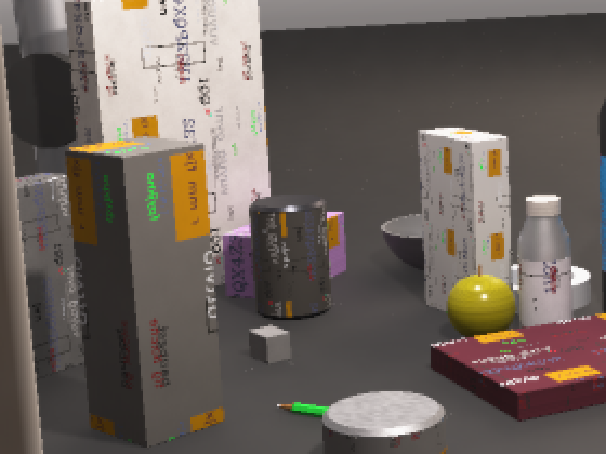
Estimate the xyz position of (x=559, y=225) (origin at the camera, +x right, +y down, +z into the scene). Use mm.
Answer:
(221, -1, 1198)

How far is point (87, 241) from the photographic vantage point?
1039 millimetres

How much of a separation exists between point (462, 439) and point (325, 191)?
3.410 feet

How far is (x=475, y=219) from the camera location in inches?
49.71

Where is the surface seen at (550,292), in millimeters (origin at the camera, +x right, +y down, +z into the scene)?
(214, 57, 1198)

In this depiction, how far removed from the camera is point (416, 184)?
2.02 metres

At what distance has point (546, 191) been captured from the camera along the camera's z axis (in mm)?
1914

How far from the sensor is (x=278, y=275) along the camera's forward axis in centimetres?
133.4

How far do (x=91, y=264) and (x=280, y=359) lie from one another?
9.34 inches

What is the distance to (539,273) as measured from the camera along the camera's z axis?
1.20 metres

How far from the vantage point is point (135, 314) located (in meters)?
1.01

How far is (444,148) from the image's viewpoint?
4.240 ft
